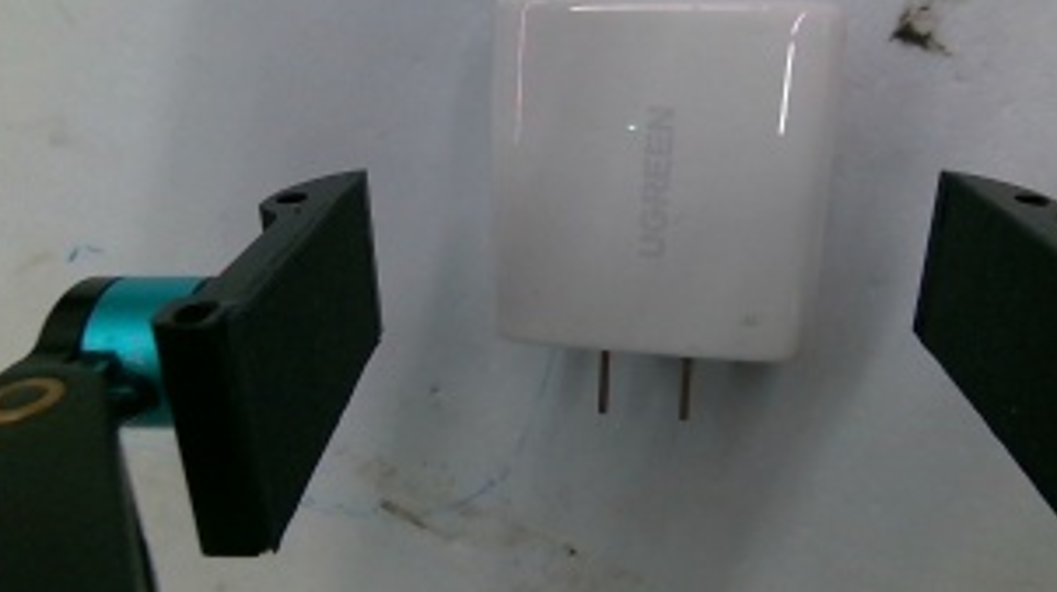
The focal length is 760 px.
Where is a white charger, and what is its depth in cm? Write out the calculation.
Location: (666, 96)
Opposite edges: (657, 351), (670, 1)
Size in the image = √((670 - 657)² + (351 - 1)²) = 350 px
Real size ≈ 4.9 cm
Distance = focal length × real size / size in the image = 760 × 4.9 / 350 = 10.6 cm
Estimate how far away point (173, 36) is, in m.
0.13
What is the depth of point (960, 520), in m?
0.13
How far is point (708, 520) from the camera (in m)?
0.14
